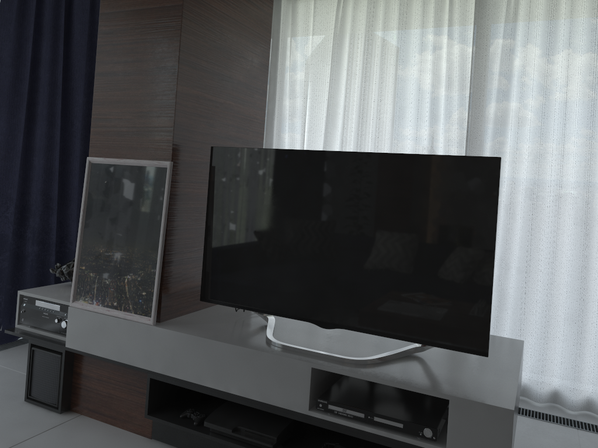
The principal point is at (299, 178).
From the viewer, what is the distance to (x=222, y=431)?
2.01 m

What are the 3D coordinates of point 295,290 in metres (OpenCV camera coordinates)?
(-0.02, 0.47, 2.13)

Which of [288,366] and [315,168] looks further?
[315,168]

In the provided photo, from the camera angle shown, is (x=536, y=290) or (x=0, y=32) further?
(x=0, y=32)

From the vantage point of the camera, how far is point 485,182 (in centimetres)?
183

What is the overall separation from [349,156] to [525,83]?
1.54 meters

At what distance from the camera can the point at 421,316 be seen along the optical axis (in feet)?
6.25

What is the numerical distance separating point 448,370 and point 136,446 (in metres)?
1.33

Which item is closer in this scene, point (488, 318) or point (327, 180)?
point (488, 318)

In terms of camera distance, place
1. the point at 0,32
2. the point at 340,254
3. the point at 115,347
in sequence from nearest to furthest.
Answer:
the point at 340,254 < the point at 115,347 < the point at 0,32

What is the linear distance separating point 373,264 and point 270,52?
223cm

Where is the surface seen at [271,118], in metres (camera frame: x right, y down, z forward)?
(-0.20, -0.43, 3.77)

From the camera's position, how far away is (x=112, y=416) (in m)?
2.33

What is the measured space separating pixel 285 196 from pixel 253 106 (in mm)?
846

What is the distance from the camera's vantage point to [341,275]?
2047 mm

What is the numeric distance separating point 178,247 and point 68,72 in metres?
2.09

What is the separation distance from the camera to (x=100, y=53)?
2.45m

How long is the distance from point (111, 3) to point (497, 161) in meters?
1.86

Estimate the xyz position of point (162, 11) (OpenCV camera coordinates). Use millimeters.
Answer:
(-611, -742, 2301)

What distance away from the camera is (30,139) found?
11.4 feet

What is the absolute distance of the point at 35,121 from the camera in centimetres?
348

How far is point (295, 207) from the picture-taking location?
214cm

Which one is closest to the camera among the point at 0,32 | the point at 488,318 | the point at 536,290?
the point at 488,318
